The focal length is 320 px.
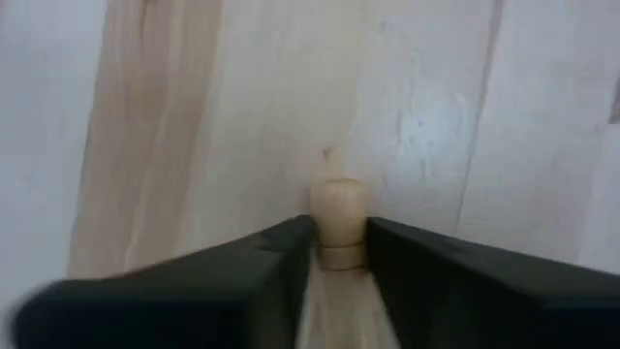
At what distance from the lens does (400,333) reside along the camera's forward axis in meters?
0.076

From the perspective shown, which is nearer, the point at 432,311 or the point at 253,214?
the point at 432,311

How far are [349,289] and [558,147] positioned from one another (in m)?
0.081

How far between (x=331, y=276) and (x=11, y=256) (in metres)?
0.106

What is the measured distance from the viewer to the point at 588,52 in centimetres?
9.6

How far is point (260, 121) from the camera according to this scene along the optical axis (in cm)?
9.9

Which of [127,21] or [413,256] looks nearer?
[413,256]

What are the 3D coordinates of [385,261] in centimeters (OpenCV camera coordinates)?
(2.0, 2.3, 8.2)

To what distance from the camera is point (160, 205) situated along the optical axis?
0.101m

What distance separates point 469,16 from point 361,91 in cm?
4.0

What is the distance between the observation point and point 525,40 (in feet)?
0.316

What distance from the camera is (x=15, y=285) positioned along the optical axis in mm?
104

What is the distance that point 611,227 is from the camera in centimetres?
10.2

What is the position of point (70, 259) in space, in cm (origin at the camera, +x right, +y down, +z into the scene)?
(-8.0, 2.8, 10.3)

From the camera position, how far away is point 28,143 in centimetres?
10.0

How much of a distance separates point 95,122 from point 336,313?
0.323 ft

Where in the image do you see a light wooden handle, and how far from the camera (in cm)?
(338, 225), 9.5 cm
